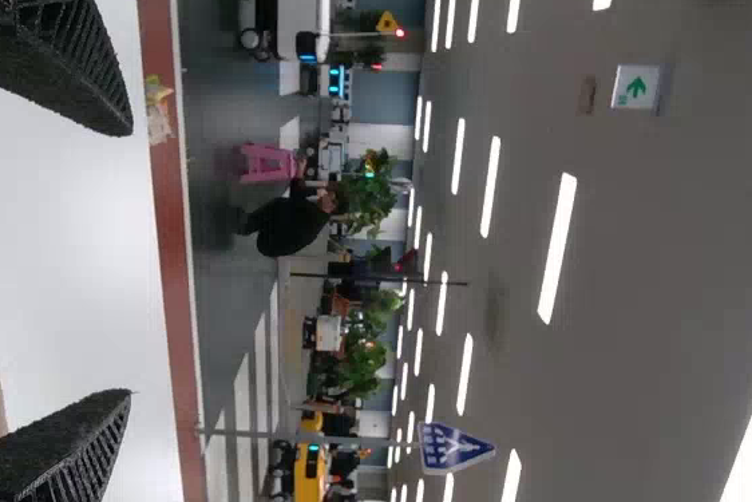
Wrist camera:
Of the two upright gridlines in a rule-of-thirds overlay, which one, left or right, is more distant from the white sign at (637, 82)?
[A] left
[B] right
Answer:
[A]
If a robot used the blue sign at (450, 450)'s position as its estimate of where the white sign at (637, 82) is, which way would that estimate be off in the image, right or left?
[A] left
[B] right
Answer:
[A]
